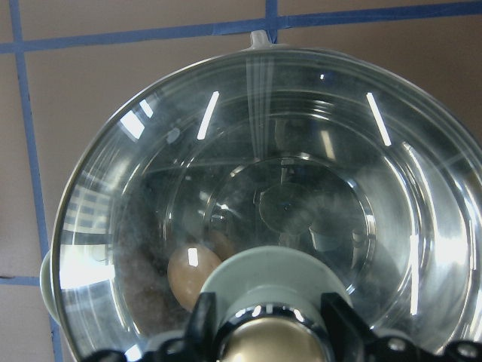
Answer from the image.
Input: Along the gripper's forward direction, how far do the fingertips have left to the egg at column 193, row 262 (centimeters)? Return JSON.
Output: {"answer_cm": 9.5}
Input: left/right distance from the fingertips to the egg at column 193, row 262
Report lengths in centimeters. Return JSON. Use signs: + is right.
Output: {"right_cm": -4.9}
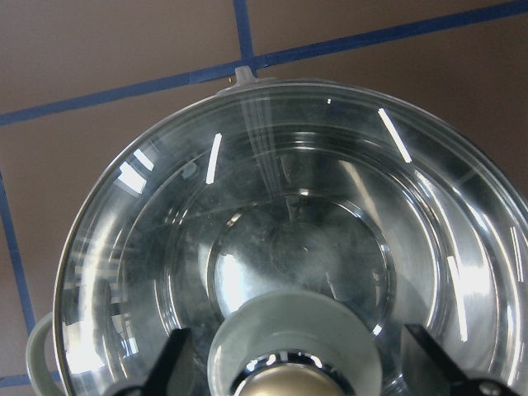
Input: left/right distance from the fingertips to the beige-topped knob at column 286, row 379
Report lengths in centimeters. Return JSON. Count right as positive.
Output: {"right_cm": -0.5}
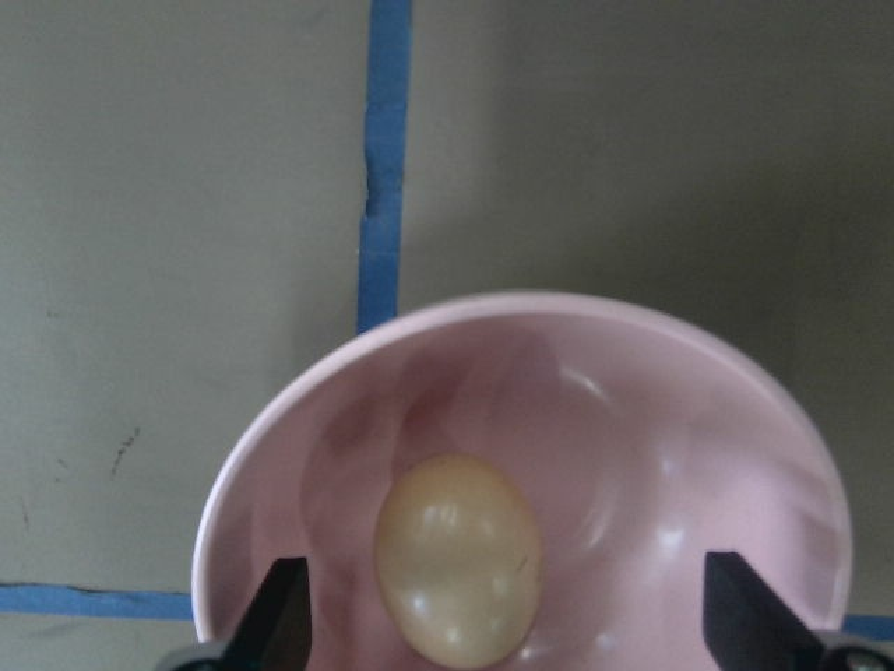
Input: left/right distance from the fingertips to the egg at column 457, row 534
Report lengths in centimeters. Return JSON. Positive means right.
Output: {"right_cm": -1.1}
